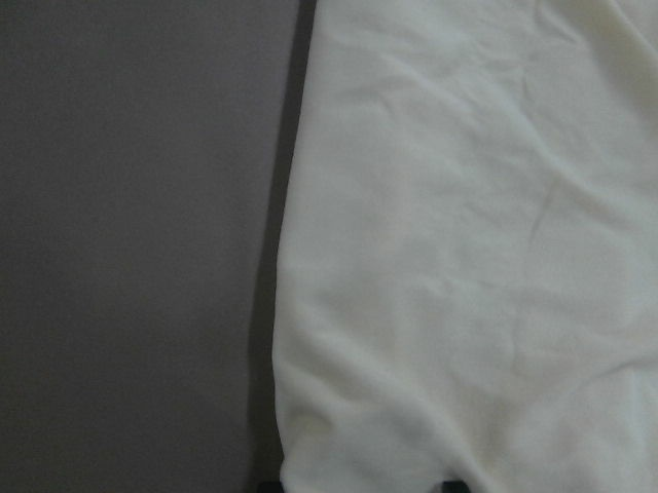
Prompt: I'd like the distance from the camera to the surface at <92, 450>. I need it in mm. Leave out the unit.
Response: 137

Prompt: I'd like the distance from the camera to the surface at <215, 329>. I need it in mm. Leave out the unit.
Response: 149

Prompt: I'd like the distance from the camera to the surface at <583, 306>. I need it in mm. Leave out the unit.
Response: 179

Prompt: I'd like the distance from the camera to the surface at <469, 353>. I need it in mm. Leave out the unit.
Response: 164

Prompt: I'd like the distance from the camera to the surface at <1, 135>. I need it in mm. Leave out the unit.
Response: 131

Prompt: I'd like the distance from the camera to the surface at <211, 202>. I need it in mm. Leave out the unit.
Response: 150

